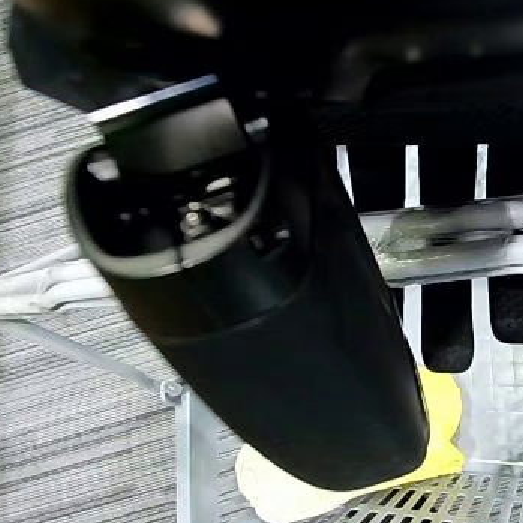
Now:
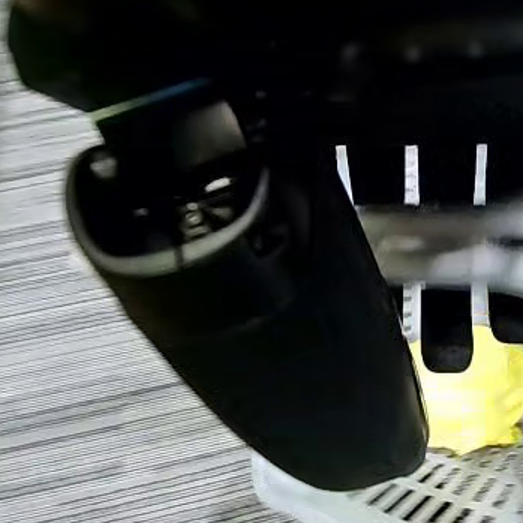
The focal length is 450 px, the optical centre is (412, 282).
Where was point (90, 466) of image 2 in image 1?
[108, 496]
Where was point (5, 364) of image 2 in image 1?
[23, 399]
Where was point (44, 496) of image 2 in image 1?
out of view
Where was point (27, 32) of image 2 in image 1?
on the gripper
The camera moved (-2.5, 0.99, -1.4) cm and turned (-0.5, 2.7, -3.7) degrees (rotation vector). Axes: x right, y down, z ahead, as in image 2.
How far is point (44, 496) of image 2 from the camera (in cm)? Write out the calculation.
Same point in image 1: out of view, so can't triangulate
Depth by eye ≈ 59.0 cm
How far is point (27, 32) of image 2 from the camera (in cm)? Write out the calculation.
Same point in image 1: it moves with the camera, so can't triangulate
Depth by eye ≈ 4.7 cm
